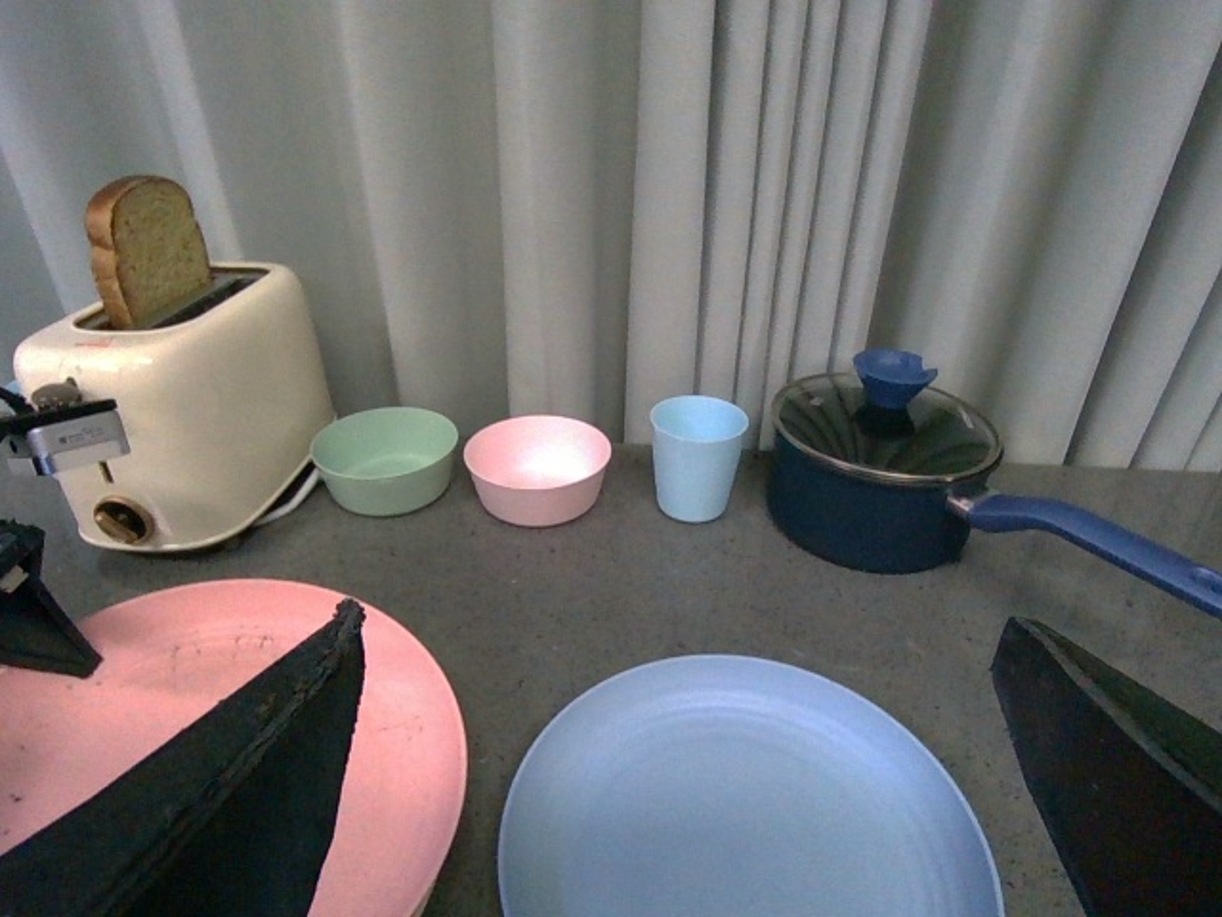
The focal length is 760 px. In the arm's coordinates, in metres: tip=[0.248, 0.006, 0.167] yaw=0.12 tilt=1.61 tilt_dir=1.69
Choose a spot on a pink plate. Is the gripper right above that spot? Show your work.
Pink plate: at (180, 648)
Where the gripper would land: below the picture
Error right in the picture ≈ -0.258 m
Error up in the picture ≈ 0.254 m
Picture right, in the arm's axes = (cos(yaw), sin(yaw)) = (cos(0.12), sin(0.12)) = (0.993, 0.120)
Picture up, in the arm's axes = (-sin(yaw), cos(yaw)) = (-0.120, 0.993)
Move = error right × picture right + error up × picture up = -0.258 × (0.993, 0.120) + 0.254 × (-0.120, 0.993) = (-0.287, 0.221) m
Goal = tip + move = (0.248, 0.006) + (-0.287, 0.221) = (-0.039, 0.227) m
Length of the move = √((-0.287)² + 0.221²) = 0.362 m
Lined up (within 0.02 m)? 0.362 ≥ 0.02, so no
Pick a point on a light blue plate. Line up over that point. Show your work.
Light blue plate: at (701, 784)
Where the gripper would land: below the picture
Error right in the picture ≈ 0.033 m
Error up in the picture ≈ 0.192 m
Picture right, in the arm's axes = (cos(yaw), sin(yaw)) = (cos(0.12), sin(0.12)) = (0.993, 0.120)
Picture up, in the arm's axes = (-sin(yaw), cos(yaw)) = (-0.120, 0.993)
Move = error right × picture right + error up × picture up = 0.033 × (0.993, 0.120) + 0.192 × (-0.120, 0.993) = (0.010, 0.195) m
Goal = tip + move = (0.248, 0.006) + (0.010, 0.195) = (0.258, 0.201) m
Length of the move = √(0.010² + 0.195²) = 0.195 m
Lined up to begin with (within 0.02 m)? 0.195 ≥ 0.02, so no
